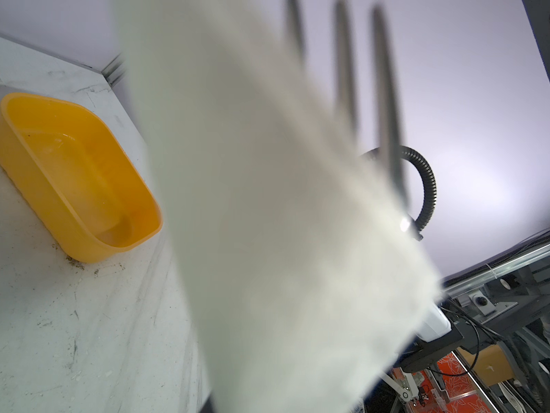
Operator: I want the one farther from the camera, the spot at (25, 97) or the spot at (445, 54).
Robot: The spot at (445, 54) is farther.
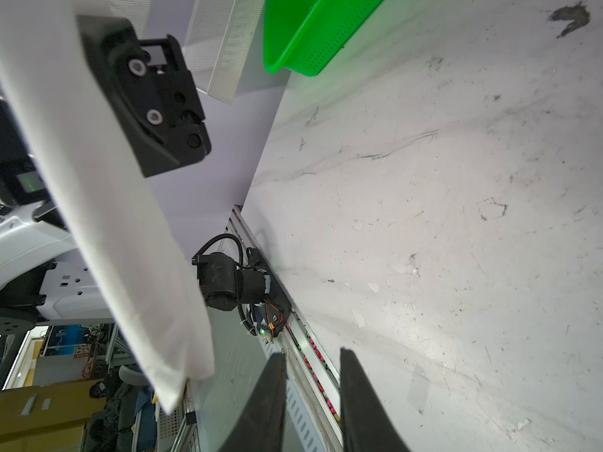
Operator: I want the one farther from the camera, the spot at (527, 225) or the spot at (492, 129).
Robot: The spot at (492, 129) is farther.
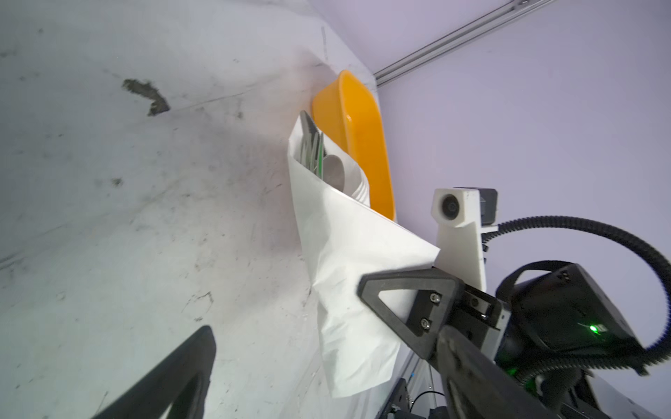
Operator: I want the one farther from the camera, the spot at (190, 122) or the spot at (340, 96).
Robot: The spot at (340, 96) is farther.
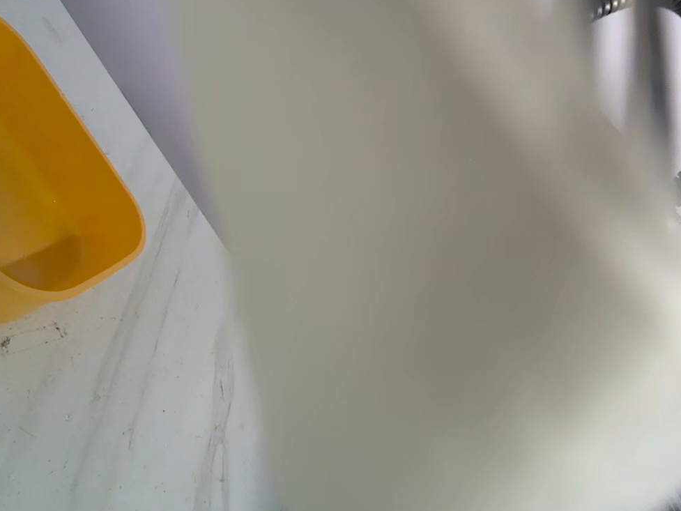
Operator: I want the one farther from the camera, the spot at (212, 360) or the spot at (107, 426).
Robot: The spot at (212, 360) is farther.
